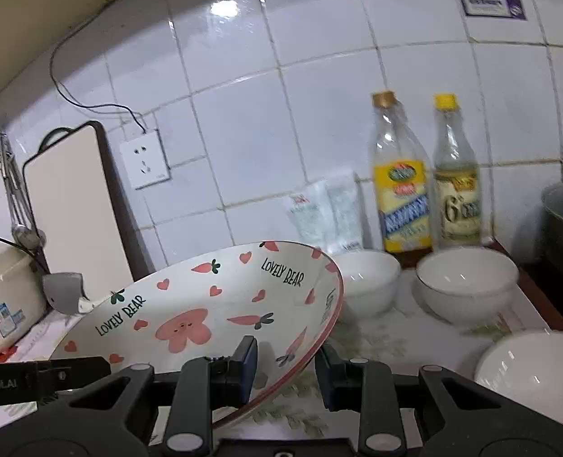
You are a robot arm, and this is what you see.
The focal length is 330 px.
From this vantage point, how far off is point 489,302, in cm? ~27.6 centimeters.
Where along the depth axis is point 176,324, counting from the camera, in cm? ~20.7 centimeters.
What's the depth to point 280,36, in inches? ~18.1 inches.
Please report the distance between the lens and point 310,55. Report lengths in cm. ~46.4 centimeters.
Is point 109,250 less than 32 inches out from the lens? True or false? True.
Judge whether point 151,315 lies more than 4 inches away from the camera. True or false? True.
